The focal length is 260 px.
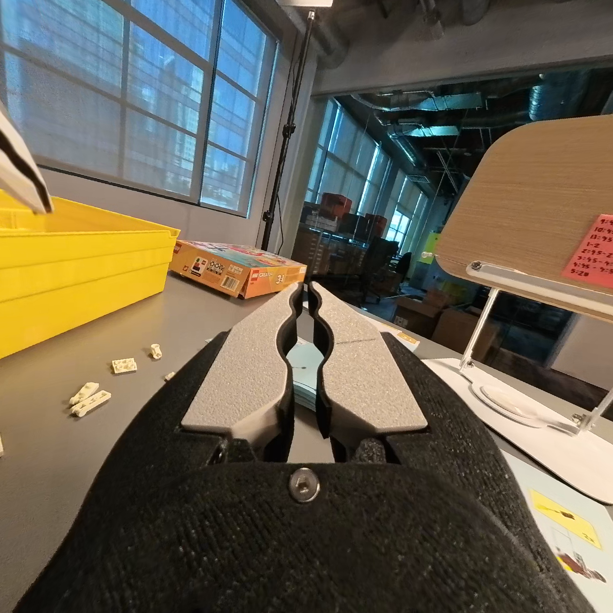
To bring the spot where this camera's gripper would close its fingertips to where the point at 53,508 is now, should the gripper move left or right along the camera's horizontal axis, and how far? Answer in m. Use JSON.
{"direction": "left", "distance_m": 0.124}

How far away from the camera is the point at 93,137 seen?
2218 mm

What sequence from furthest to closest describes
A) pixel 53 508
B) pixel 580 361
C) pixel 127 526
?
pixel 580 361 → pixel 53 508 → pixel 127 526

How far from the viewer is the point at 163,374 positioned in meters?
0.235

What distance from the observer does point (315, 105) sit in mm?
3359

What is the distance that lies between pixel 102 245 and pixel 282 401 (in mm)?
285

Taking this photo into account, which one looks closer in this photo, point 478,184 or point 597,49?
point 478,184

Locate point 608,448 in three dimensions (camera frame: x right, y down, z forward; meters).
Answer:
(0.360, 0.168, 0.306)

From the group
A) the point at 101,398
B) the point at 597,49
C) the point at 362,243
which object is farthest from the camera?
the point at 362,243

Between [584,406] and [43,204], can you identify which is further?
[584,406]

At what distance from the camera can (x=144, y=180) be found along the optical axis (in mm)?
2598

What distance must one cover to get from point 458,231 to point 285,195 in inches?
132.03

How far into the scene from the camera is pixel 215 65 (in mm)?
2715

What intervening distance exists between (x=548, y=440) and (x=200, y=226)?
341.9 cm

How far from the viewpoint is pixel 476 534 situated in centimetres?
4.4

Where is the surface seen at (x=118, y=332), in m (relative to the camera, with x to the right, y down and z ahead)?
(-0.205, 0.028, 0.280)

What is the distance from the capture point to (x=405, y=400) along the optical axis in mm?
71

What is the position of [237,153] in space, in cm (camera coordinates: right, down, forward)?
(-86.8, -191.9, 323.1)

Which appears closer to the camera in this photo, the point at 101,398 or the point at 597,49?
the point at 101,398

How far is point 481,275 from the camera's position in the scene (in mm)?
339

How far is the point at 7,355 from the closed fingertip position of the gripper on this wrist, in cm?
25.4

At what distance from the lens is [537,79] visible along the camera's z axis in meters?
2.565

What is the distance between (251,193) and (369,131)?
293.5cm

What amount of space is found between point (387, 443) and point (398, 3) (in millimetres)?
3945

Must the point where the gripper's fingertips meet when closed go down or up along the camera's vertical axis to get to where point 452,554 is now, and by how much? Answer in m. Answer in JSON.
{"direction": "down", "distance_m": 0.054}

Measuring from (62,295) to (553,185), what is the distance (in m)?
0.562

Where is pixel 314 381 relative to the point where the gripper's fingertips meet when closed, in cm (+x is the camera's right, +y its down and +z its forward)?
(0.9, 8.6, 9.6)
